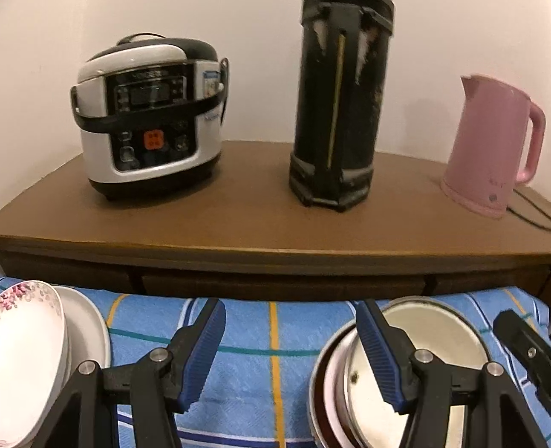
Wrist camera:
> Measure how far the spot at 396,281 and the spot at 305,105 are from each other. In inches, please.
It comes to 8.9 inches.
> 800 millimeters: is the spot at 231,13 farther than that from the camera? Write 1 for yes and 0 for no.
0
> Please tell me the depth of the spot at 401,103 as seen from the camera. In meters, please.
Depth: 0.524 meters.
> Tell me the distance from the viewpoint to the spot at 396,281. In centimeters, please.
26.5 centimeters from the camera.
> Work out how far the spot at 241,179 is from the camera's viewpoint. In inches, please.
About 15.0 inches.
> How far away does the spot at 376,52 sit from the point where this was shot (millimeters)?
That's 231 millimeters.
